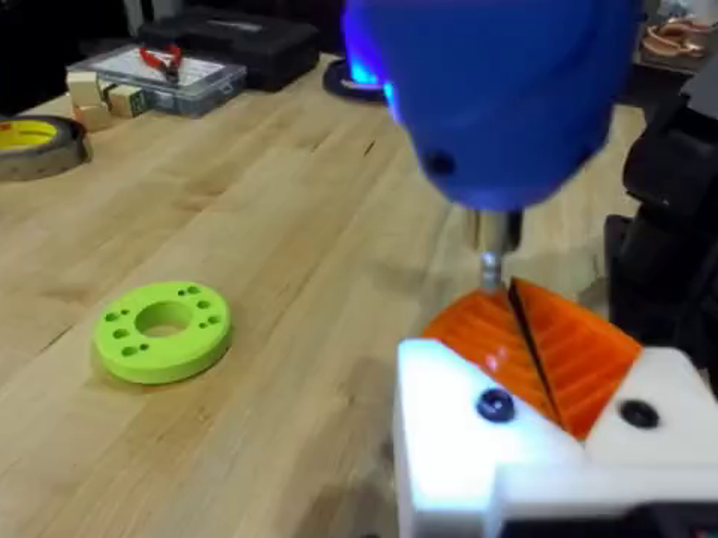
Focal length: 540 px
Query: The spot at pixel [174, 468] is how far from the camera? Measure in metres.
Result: About 0.311 m.
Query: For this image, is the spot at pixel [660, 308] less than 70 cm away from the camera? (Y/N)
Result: Y.
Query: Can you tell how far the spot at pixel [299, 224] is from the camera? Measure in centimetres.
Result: Around 52.0 cm.
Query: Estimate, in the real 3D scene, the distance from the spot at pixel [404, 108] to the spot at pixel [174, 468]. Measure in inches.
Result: Around 11.2 in.
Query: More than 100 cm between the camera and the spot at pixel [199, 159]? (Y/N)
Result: N.
